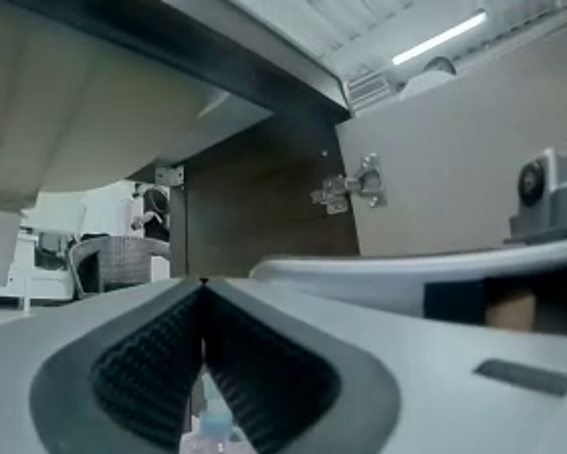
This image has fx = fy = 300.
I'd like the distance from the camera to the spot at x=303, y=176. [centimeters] 46.8 cm.
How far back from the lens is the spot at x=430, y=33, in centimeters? 308.5 cm.
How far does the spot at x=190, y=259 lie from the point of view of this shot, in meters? 0.626 m.
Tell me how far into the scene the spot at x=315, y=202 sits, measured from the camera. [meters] 0.455 m.
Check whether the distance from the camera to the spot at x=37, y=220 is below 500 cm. Yes.
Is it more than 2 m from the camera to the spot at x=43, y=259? Yes.
